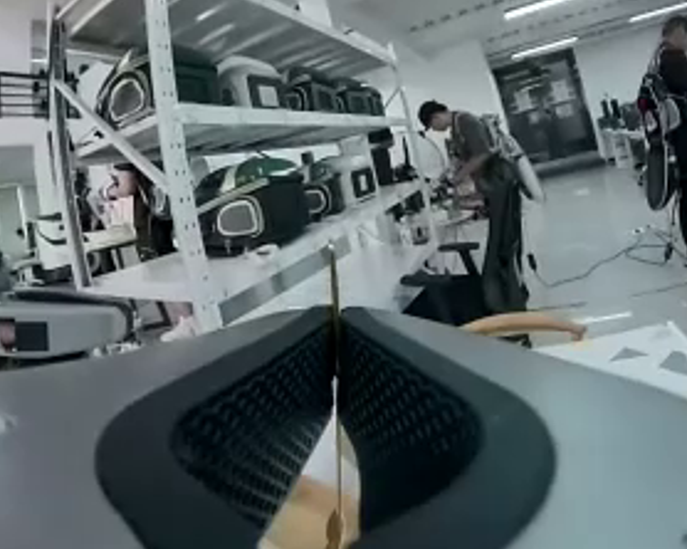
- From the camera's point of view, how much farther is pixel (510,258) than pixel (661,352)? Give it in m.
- 1.05 m
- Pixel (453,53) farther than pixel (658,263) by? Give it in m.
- 2.07 m
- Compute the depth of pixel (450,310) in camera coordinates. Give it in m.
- 1.66 m
